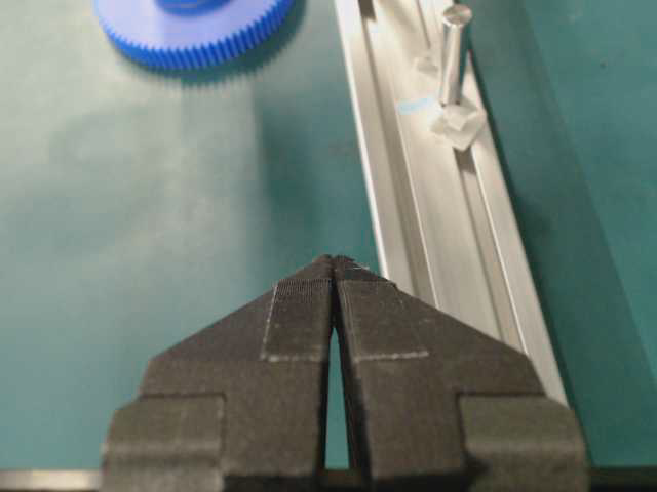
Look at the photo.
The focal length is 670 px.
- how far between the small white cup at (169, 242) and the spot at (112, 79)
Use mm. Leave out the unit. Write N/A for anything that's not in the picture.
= N/A
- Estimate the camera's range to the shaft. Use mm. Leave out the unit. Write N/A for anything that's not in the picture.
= 275
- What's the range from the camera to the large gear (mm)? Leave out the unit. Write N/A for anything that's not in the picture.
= 360
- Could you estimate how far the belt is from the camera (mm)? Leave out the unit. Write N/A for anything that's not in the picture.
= N/A
